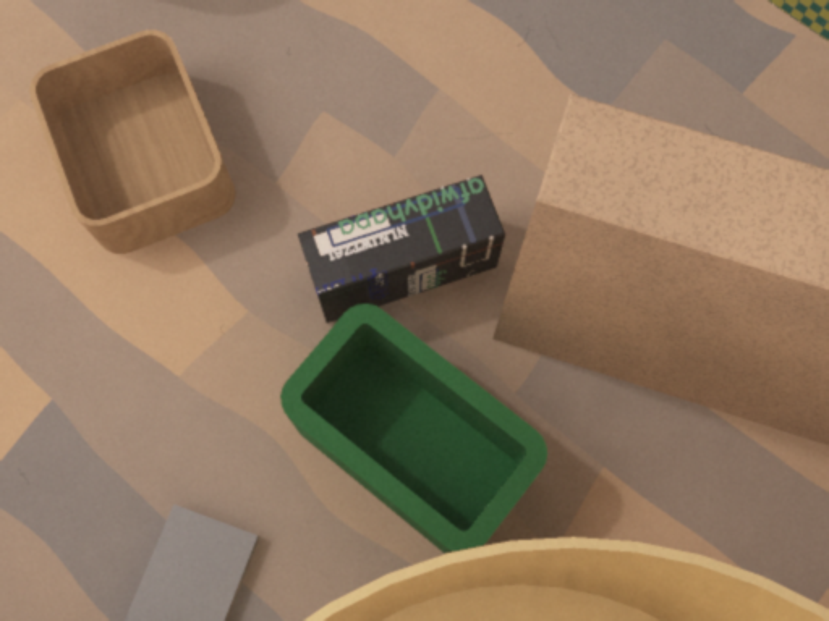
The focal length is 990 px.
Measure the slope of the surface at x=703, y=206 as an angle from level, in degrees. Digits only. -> 0
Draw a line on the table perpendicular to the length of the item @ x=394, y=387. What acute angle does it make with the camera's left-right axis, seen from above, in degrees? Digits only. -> 52
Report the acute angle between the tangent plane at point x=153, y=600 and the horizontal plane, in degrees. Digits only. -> 0
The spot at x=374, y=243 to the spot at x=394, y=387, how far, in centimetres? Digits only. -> 5.9
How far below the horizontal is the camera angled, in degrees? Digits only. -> 74
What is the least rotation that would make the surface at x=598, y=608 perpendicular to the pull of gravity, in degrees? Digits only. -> 0
